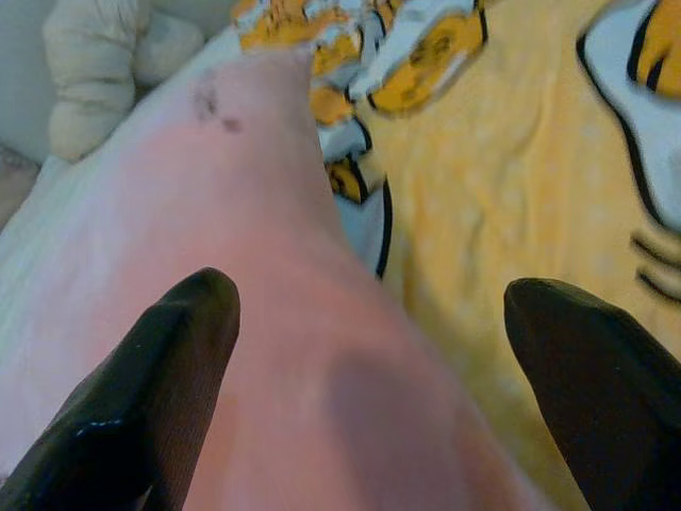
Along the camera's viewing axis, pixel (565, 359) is 3.2 in out.
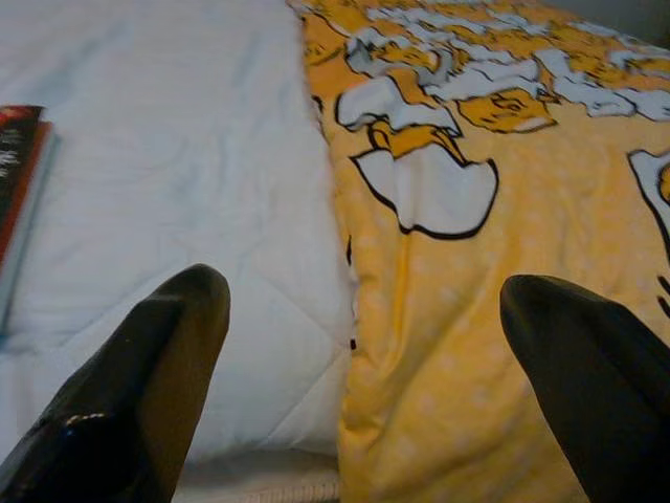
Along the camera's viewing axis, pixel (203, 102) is 16.5 in out.
